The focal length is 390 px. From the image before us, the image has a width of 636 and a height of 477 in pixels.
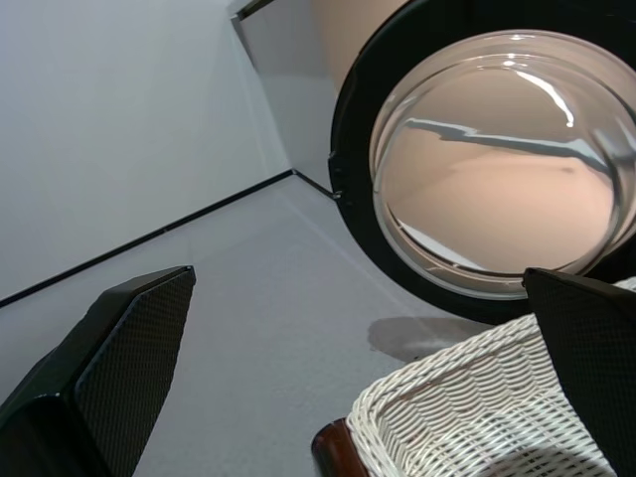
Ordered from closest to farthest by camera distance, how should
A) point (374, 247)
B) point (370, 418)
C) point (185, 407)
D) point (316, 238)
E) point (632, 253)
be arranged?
1. point (370, 418)
2. point (632, 253)
3. point (374, 247)
4. point (185, 407)
5. point (316, 238)

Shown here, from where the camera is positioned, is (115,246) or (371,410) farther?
(115,246)

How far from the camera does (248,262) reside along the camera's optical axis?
1321 millimetres

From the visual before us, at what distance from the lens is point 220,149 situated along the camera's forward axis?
5.706ft

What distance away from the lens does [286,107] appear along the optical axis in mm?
1504

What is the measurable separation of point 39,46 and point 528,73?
1.67 metres

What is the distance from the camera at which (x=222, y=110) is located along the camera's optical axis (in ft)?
5.50

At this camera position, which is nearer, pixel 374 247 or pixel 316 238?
pixel 374 247

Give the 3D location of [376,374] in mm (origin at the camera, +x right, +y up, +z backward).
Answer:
(125, -273, -796)

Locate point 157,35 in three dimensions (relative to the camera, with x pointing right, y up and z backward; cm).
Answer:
(-60.5, 79.2, -148.6)

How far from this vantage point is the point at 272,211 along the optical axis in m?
1.60

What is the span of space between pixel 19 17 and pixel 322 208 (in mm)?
1243

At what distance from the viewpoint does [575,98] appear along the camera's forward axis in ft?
1.10

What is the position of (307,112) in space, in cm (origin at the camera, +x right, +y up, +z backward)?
(-2.5, 43.7, -132.7)

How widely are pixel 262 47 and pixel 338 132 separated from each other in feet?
3.70

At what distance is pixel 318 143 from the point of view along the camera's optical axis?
53.75 inches

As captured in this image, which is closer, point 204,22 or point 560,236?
point 560,236

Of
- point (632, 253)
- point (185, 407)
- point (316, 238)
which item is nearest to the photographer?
point (632, 253)

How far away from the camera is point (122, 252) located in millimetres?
1753

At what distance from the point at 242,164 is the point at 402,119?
57.95 inches

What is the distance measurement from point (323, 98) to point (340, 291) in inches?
22.25

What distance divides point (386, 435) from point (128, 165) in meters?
1.68

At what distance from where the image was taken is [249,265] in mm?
1300
